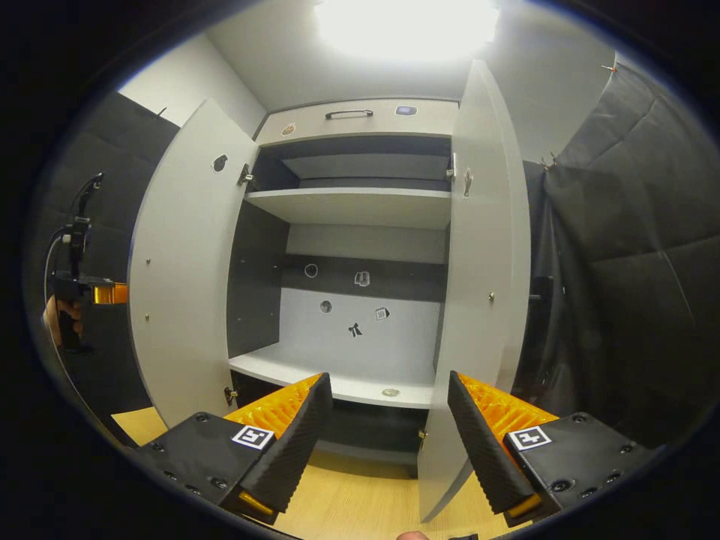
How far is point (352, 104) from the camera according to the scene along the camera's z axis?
5.81 inches

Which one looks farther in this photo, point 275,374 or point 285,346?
point 285,346

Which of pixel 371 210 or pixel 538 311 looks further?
pixel 538 311

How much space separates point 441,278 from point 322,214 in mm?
125

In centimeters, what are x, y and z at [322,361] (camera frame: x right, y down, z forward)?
(-4.0, 10.5, 22.6)

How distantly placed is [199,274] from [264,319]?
9.9 centimetres

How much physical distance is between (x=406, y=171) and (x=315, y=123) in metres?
0.100

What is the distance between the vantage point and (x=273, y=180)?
0.641 feet

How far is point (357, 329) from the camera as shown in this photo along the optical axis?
0.738 feet

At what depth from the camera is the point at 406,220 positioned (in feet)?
0.642

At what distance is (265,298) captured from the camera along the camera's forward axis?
21.5 cm

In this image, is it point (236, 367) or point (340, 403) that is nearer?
point (236, 367)

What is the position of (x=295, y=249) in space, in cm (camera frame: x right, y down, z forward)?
(-6.8, -2.4, 24.5)

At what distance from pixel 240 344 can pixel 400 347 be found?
0.144 m

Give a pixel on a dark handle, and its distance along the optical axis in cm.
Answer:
(350, 114), 14.6 cm

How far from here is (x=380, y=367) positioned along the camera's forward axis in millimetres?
215

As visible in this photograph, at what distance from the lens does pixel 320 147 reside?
166mm

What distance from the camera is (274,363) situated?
0.178 metres

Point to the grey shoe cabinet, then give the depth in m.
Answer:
[354,203], 0.161 m
